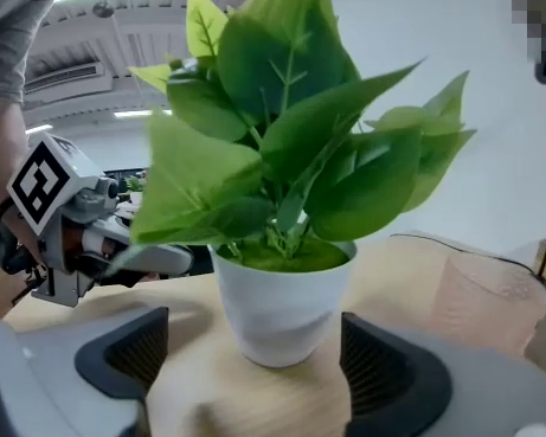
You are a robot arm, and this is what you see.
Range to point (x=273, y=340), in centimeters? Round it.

11 cm

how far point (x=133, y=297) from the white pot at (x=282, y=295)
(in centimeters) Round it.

23 cm

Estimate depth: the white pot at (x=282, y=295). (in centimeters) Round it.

10 cm

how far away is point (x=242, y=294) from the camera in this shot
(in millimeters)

102 mm

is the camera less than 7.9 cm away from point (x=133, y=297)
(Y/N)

N

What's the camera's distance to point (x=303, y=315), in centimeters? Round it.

10 cm

